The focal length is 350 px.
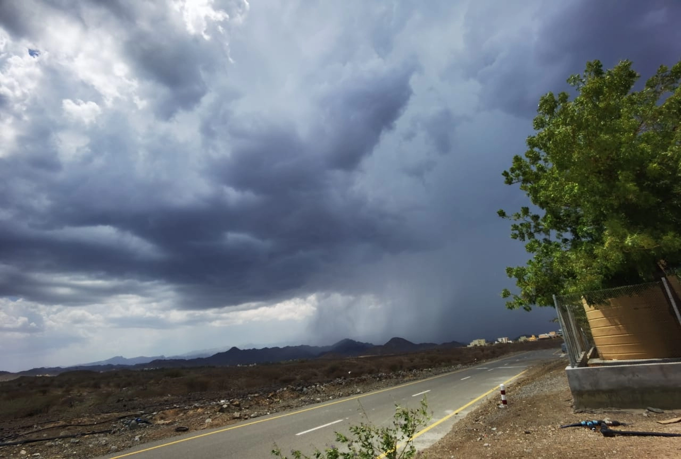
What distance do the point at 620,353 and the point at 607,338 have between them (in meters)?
0.62

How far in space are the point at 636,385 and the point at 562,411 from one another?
1.96 meters

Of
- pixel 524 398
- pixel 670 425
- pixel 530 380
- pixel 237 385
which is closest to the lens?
pixel 670 425

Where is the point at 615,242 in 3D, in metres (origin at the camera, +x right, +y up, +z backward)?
(6.44, -0.31, -8.30)

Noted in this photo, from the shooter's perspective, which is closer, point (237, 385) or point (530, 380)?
point (530, 380)

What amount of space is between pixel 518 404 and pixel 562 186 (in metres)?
7.74

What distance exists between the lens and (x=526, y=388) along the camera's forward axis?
16812 mm

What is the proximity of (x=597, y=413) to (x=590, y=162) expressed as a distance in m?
6.36

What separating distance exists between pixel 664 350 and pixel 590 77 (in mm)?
9020

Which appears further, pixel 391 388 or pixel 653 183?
pixel 391 388

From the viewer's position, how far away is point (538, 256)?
11883mm

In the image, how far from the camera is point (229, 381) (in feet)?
119

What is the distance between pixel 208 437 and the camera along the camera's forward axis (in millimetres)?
12281

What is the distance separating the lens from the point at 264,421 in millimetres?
14859

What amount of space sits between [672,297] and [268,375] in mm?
38396

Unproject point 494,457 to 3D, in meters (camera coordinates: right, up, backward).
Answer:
(2.96, -4.38, -6.80)

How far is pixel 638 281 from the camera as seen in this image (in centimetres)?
1120

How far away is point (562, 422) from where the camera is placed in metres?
8.80

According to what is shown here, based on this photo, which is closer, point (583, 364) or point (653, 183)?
point (653, 183)

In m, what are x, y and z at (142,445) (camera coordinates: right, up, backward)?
(-6.77, -7.39, -12.11)

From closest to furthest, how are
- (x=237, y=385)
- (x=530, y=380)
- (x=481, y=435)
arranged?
(x=481, y=435)
(x=530, y=380)
(x=237, y=385)

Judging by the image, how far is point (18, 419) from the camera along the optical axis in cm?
2162

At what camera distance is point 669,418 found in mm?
7816
